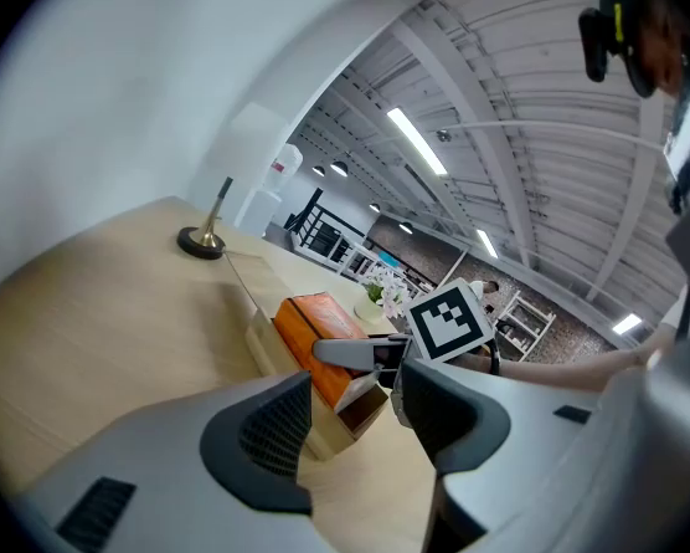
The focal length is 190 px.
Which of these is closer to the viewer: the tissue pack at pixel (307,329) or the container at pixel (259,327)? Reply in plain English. Looks like the tissue pack.
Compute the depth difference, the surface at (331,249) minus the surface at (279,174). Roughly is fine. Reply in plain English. 2.2 m behind.
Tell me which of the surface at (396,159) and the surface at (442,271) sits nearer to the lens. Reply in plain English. The surface at (396,159) is closer to the camera.
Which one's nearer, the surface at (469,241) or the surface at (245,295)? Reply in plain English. The surface at (245,295), it seems.
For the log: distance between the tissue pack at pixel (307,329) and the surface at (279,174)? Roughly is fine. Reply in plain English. Looks like 1.7 m.
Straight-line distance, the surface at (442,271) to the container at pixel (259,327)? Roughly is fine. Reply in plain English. Somewhere around 4.9 m.
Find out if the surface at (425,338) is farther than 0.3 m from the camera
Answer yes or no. no
